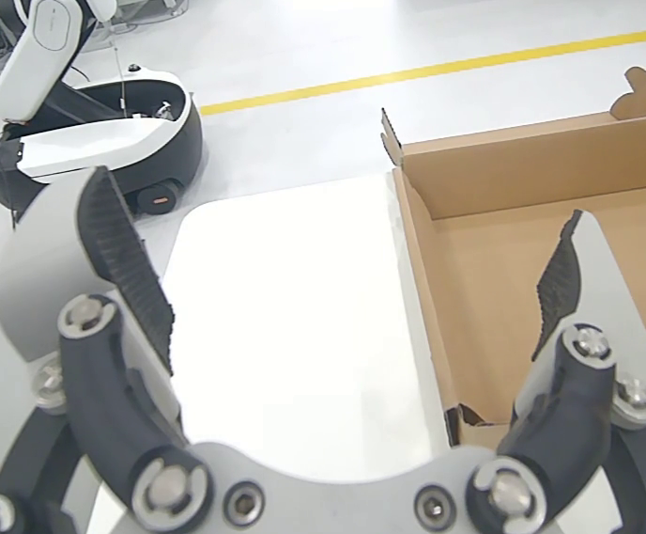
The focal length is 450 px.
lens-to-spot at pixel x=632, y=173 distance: 37.9 cm
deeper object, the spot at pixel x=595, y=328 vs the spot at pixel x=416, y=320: The spot at pixel x=416, y=320
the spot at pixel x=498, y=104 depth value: 168.7 cm
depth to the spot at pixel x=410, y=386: 33.3 cm
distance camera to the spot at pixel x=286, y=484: 6.7 cm
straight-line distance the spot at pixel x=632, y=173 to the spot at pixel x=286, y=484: 43.5 cm
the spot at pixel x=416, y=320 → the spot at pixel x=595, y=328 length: 28.2 cm
